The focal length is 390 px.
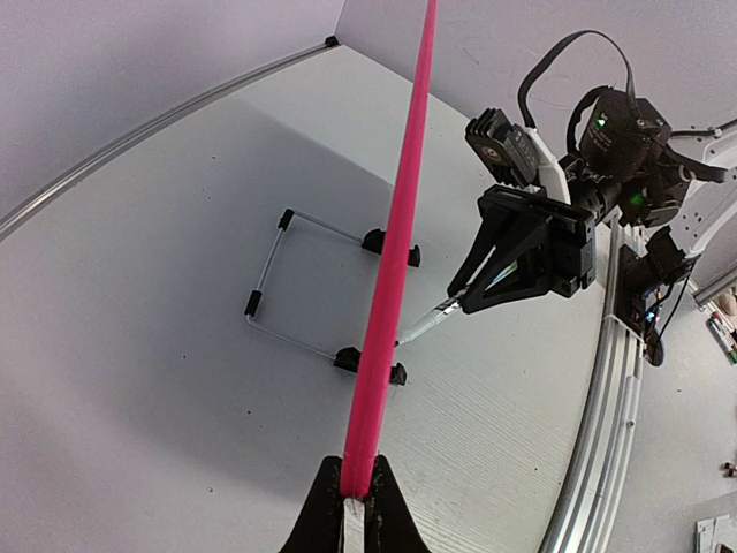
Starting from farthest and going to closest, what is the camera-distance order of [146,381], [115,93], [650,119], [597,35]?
[597,35] > [115,93] > [146,381] > [650,119]

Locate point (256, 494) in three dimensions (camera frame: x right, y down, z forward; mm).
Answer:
(-91, 199, 300)

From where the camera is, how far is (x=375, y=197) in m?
0.536

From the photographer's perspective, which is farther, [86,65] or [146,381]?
[86,65]

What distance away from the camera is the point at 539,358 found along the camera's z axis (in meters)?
0.471

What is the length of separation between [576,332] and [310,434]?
1.352ft

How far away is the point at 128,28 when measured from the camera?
14.53 inches

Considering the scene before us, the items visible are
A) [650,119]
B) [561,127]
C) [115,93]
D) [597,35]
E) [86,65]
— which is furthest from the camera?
[561,127]

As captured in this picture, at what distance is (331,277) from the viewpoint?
44.6 centimetres

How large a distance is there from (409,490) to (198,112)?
0.577 m

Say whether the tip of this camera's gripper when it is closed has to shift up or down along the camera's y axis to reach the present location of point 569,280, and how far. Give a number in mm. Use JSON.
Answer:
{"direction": "up", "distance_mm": 43}

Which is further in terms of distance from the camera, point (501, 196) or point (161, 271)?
point (161, 271)

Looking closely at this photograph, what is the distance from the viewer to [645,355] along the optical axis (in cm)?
53.3

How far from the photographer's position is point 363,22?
754mm

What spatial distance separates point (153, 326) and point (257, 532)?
220 mm

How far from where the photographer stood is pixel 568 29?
550 mm

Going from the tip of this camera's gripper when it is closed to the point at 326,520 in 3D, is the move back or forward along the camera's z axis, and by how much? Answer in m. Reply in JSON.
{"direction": "back", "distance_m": 0.030}

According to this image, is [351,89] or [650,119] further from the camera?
[351,89]

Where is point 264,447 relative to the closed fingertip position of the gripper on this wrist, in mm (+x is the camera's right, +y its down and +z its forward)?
(-86, 110, 232)

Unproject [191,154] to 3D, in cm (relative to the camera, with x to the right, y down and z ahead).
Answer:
(-22.7, -15.5, 48.6)

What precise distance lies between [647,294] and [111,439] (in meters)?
0.804

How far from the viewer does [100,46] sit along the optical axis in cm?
35.3

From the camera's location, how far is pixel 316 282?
43.6 cm

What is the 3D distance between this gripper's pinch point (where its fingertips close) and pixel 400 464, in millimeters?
295

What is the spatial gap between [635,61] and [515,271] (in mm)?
581

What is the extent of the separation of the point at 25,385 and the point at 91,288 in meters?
0.126

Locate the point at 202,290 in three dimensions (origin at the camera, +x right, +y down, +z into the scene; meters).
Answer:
(-0.164, 0.023, 0.390)
